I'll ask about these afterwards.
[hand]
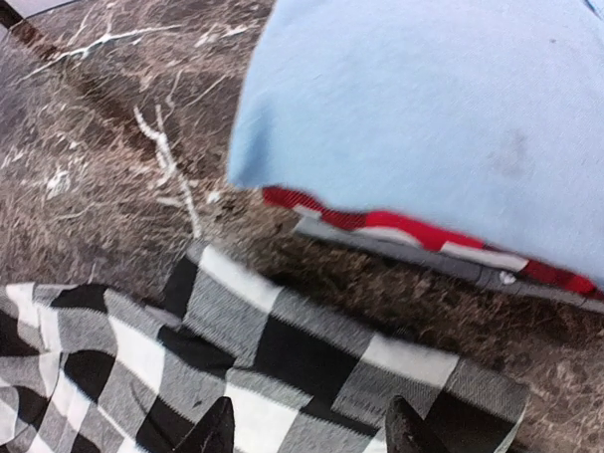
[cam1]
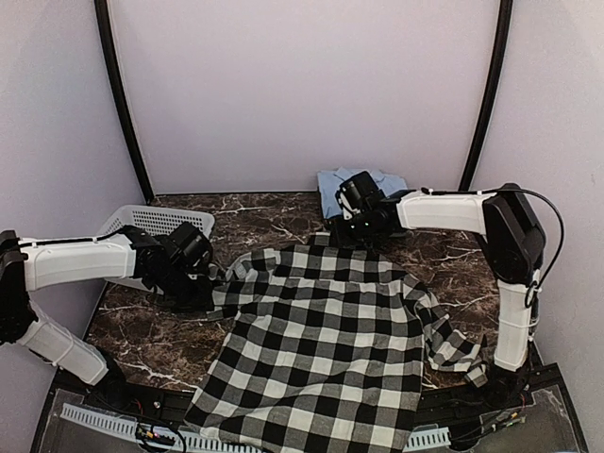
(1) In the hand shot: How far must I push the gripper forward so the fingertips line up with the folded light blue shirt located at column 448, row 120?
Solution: 9 mm.
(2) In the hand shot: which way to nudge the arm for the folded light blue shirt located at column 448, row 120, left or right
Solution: Right.
